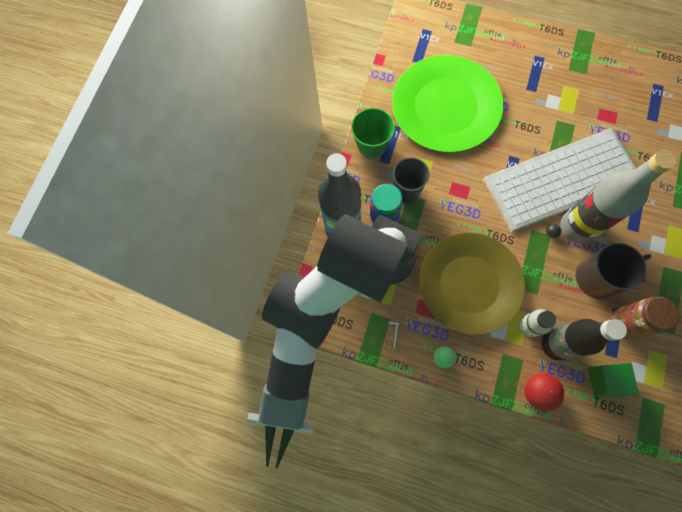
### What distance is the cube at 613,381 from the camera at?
0.884 m

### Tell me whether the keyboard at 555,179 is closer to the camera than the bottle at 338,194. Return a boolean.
False

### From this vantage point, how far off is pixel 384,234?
0.592 m

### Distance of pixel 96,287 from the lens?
1.870 m

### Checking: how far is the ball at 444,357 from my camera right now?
0.922 m

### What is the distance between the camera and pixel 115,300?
1.853 m

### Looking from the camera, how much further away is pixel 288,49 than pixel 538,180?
0.312 m

